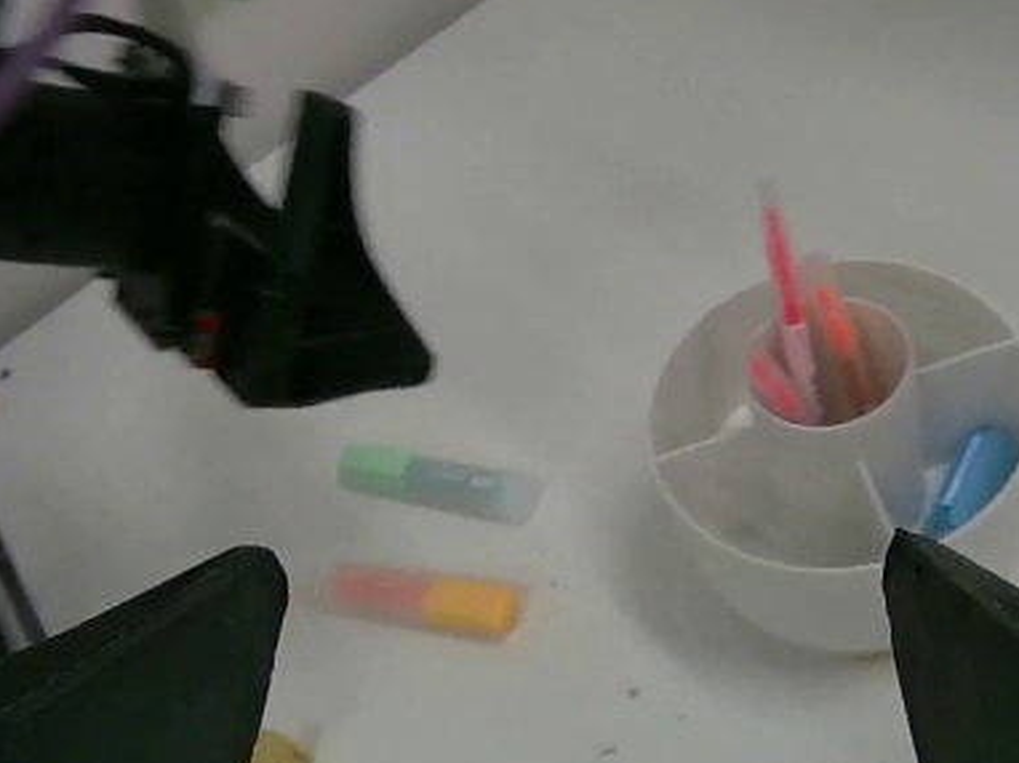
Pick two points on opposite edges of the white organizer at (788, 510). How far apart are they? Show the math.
Physical span ≈ 14.9 cm
Opposite edges: (692, 553), (1013, 333)
Apparent span = √((1013 - 692)² + (553 - 333)²) = 389 px
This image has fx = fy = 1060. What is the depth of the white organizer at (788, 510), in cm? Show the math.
Distance from the camera = focal length · physical span / apparent span = 1060 · 14.9 / 389 = 40.6 cm
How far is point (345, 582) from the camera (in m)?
0.519
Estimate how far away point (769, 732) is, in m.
0.429
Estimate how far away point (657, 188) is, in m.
0.643
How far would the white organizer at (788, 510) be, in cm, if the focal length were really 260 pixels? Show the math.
Distance from the camera = focal length · physical span / apparent span = 260 · 14.9 / 389 = 10.0 cm
